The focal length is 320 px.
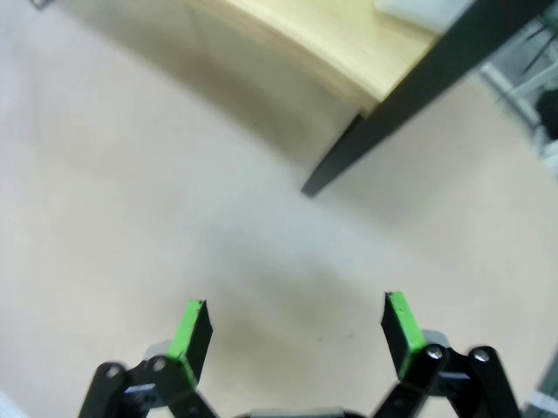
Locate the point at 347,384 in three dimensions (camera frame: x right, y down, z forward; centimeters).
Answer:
(6.1, 15.1, 24.8)

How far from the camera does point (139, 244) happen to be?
0.797 feet

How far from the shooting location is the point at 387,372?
0.253m

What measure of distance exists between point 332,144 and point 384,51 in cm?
16.6

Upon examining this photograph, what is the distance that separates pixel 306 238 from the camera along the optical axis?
0.257 m

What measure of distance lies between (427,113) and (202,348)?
29.2cm

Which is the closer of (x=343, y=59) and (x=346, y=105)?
(x=343, y=59)

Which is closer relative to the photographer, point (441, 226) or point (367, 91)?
point (367, 91)

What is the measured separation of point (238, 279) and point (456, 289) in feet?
0.681

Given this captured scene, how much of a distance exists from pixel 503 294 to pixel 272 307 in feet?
0.821

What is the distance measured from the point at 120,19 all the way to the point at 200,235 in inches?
9.96

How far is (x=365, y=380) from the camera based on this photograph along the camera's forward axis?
0.250 m

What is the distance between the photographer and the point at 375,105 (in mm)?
107

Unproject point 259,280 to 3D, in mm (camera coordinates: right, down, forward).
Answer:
(-16, 53, 250)

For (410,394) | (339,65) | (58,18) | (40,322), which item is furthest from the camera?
(58,18)

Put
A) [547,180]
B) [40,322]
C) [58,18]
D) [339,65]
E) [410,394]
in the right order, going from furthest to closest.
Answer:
[547,180]
[58,18]
[40,322]
[339,65]
[410,394]

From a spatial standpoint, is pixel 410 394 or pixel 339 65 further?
pixel 339 65

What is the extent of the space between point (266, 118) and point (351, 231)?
122 millimetres

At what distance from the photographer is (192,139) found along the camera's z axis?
25.7 cm

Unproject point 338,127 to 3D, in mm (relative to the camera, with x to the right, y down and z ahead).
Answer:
(53, -79, 271)

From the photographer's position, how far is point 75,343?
8.94 inches

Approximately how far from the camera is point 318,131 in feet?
0.882

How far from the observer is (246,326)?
0.805ft
